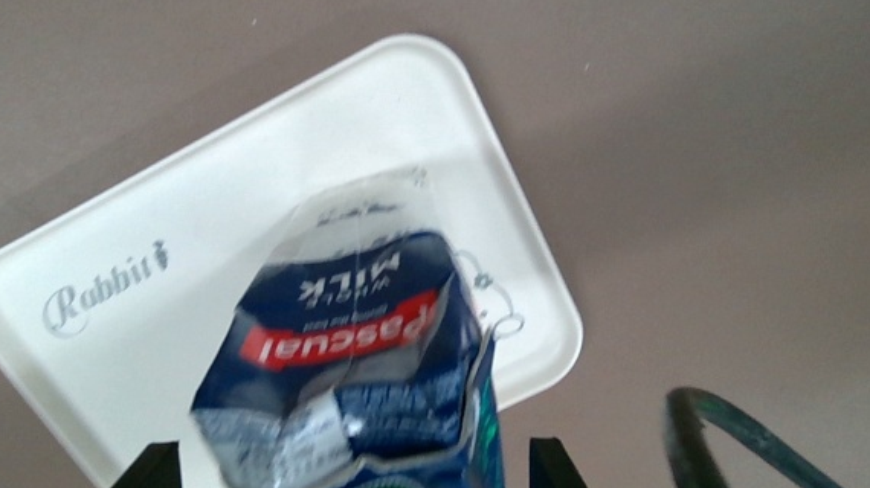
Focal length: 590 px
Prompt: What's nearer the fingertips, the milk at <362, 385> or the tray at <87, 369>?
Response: milk

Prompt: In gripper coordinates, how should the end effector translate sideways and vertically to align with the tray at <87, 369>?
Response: 16.6 cm to the left, 3.9 cm down

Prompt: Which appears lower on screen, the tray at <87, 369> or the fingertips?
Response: the fingertips

